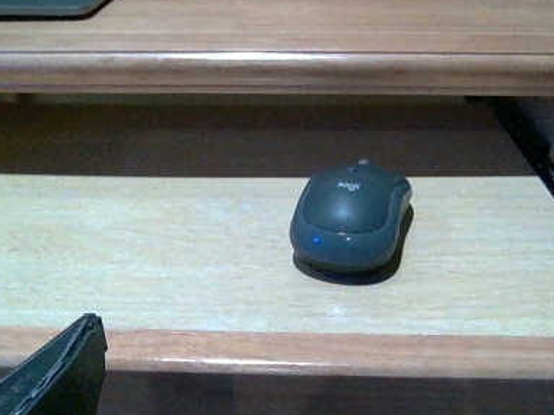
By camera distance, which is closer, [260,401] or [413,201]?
[260,401]

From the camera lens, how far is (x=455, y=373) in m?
0.209

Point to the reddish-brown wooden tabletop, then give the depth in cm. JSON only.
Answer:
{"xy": [435, 5], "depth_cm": 46.5}

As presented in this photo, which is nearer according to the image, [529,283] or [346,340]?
[346,340]

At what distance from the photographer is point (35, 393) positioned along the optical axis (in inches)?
3.10

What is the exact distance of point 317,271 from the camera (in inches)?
11.49

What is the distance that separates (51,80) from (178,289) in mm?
164

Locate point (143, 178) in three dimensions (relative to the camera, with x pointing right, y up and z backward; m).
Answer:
(-0.087, 0.019, -0.379)

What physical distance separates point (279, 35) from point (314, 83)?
56 millimetres

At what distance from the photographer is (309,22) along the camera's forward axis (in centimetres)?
41.5

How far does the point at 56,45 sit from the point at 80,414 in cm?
32.5

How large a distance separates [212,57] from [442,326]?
205 mm

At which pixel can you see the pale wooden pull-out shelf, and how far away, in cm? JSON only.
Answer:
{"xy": [43, 252], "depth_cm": 31.4}

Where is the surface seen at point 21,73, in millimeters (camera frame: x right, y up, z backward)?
(-155, 82, -355)

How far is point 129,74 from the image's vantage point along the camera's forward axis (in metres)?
0.351

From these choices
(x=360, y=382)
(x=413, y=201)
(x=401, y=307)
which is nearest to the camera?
(x=360, y=382)

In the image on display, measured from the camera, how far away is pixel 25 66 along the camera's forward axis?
0.353 meters

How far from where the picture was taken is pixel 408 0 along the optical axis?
477mm

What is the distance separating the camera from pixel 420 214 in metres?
0.334
